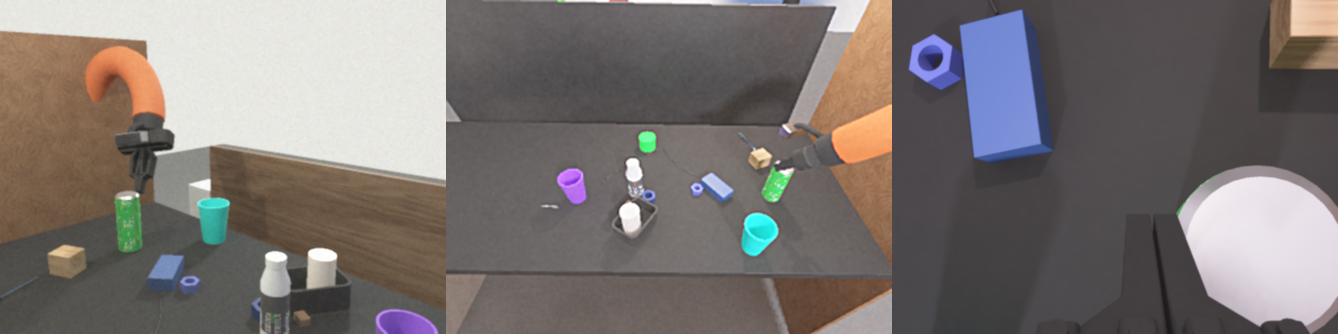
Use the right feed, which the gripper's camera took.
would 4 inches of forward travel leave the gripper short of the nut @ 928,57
Yes
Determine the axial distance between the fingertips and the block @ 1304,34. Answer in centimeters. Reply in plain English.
Along the tool axis, the block @ 1304,34 sits beyond the tool tip by 13.0 centimeters.
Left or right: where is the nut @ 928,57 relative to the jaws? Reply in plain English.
To reach the nut @ 928,57, the hand has to go left.
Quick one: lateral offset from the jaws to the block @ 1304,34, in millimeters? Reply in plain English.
In the left-right direction, the block @ 1304,34 is displaced from the claw by 95 millimeters to the right.
